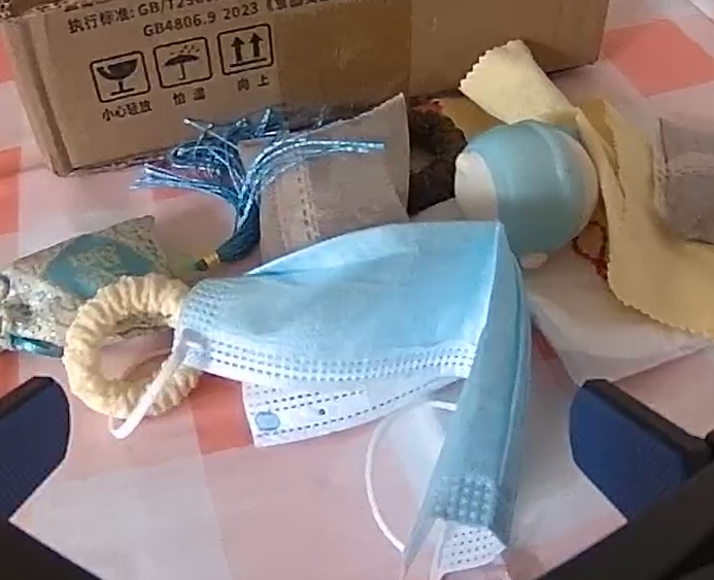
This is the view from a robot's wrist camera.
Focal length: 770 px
Give me the range from the camera to the spot at x=638, y=72.
~33.7 centimetres

From the spot at x=559, y=551, how far is the spot at x=259, y=343?
~10.0 centimetres

please estimate depth for the spot at x=344, y=202
~24.8 centimetres

Please estimate how far the spot at x=344, y=202 lies from the spot at x=264, y=517.
~10.3 centimetres

